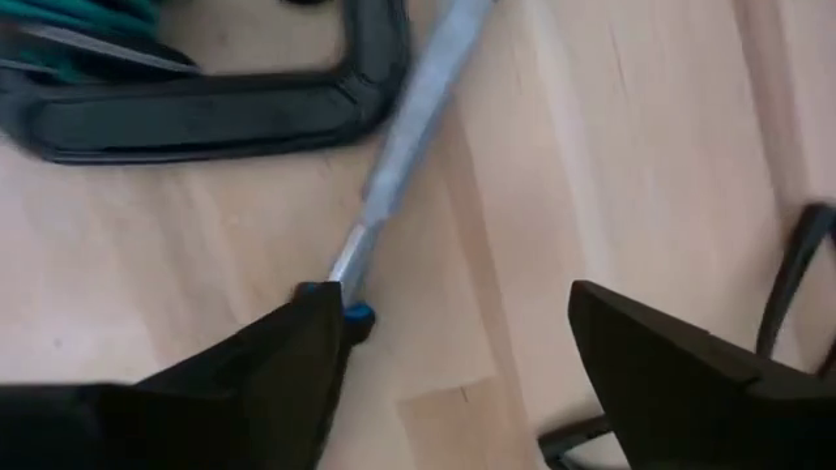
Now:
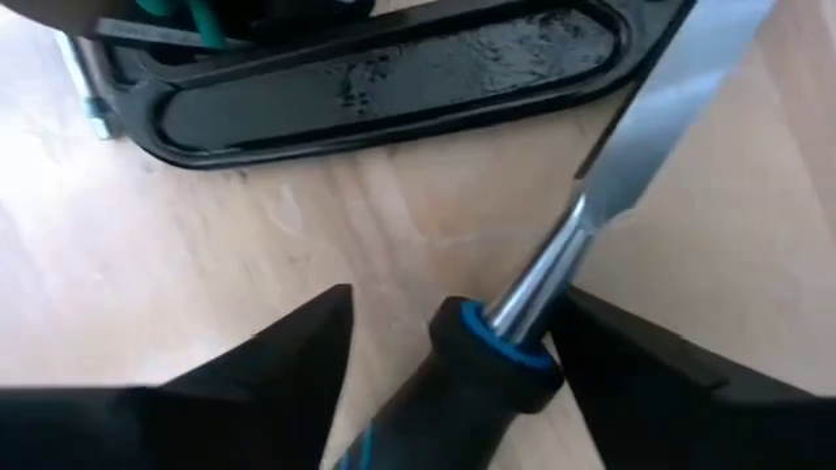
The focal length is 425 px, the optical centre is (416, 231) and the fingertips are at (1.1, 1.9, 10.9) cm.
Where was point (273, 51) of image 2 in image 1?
[122, 89]
